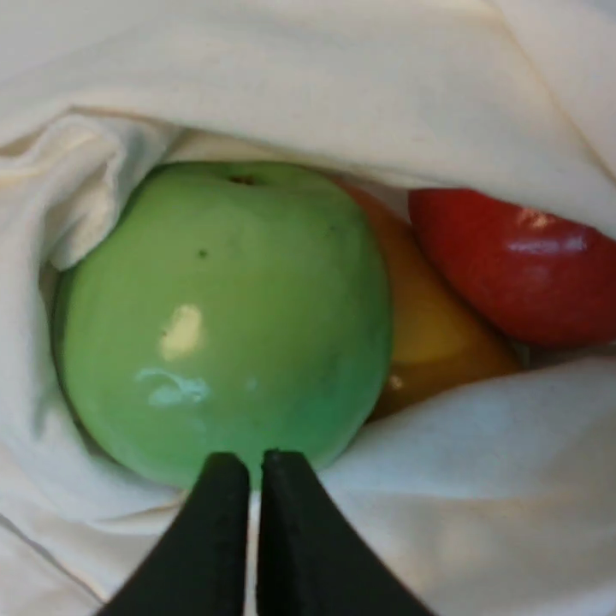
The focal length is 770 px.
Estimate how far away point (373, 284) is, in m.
0.173
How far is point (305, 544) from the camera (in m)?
0.087
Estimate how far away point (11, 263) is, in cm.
17.1
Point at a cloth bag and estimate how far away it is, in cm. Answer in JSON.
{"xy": [565, 490], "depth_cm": 18.7}
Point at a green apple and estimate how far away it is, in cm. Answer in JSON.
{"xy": [223, 336], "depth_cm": 15.6}
